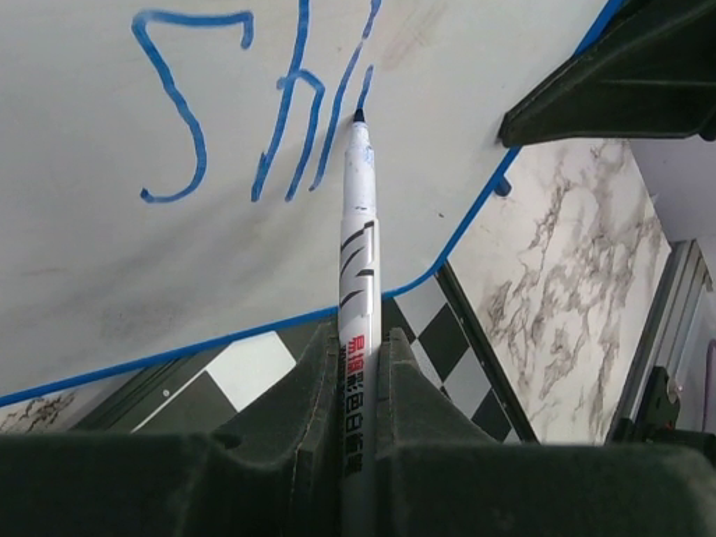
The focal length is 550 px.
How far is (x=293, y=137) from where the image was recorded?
14.9cm

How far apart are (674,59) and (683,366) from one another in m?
0.57

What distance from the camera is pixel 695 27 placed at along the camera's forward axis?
0.17 meters

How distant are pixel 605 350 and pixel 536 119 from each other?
15.58 inches

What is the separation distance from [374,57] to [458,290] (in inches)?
8.62

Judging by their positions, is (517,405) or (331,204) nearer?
(331,204)

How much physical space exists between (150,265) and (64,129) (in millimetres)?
55

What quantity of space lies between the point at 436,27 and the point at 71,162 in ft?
0.31

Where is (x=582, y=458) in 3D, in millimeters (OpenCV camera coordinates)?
(14, 12, 33)

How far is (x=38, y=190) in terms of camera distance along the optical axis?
0.408 ft

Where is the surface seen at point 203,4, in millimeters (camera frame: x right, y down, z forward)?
(-30, -51, 108)

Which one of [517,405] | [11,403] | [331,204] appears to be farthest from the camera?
[517,405]

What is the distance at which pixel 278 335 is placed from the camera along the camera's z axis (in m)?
0.25

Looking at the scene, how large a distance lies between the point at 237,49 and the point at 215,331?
0.394ft

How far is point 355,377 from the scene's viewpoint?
0.10 meters

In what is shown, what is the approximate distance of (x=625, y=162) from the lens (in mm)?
584

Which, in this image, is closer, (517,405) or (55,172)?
(55,172)

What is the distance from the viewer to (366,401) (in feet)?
0.30

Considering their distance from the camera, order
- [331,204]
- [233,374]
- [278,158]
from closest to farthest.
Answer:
1. [278,158]
2. [331,204]
3. [233,374]

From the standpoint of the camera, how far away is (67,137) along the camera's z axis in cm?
11.7

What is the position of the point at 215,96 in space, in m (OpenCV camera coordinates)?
(-0.032, -0.039, 0.126)

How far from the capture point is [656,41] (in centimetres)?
17.0

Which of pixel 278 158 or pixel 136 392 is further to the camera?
pixel 136 392
